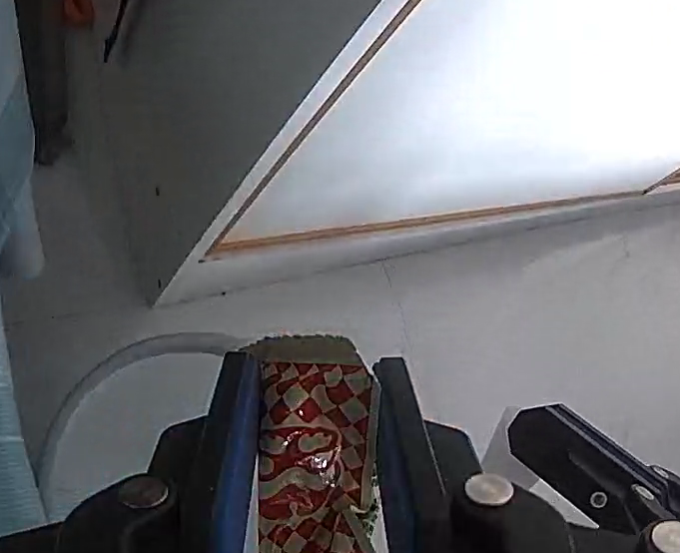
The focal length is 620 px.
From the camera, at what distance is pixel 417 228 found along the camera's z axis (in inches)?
25.55

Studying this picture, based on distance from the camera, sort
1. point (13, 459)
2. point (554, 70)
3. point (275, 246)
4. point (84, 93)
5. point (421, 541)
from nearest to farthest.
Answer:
point (421, 541) → point (13, 459) → point (554, 70) → point (275, 246) → point (84, 93)

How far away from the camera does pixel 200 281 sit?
0.56 meters

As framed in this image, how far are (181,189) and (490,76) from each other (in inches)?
10.07

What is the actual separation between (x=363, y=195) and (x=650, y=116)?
1.058 ft

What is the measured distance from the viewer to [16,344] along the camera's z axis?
516 millimetres

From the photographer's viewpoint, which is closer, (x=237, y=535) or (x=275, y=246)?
(x=237, y=535)

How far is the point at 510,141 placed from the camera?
501 mm

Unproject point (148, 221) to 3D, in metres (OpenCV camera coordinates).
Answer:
(-0.179, -0.050, 0.556)

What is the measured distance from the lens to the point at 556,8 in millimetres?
311

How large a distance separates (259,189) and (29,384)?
0.30 meters

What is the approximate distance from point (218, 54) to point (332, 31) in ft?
0.44

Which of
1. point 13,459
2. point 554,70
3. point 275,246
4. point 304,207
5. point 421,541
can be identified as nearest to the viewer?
point 421,541

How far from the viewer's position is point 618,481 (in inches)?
6.20

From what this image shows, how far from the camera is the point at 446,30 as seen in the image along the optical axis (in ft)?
0.98

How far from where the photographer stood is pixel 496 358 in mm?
799

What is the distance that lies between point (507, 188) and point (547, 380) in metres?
0.33

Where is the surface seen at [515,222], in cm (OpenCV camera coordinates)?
(23.2, -6.9, 78.7)

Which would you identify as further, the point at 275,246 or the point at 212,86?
the point at 275,246

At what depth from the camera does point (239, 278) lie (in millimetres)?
602

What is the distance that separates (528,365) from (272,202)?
1.697 ft

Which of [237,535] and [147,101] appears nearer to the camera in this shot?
[237,535]

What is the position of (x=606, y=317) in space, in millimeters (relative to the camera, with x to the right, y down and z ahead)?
(441, 74, 954)
